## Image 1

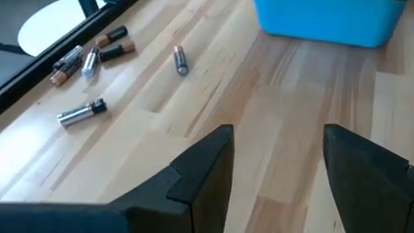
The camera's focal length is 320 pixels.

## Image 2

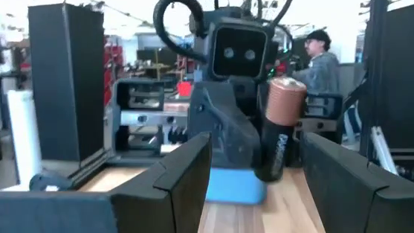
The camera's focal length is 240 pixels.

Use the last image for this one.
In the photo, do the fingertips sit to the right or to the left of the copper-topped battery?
Left
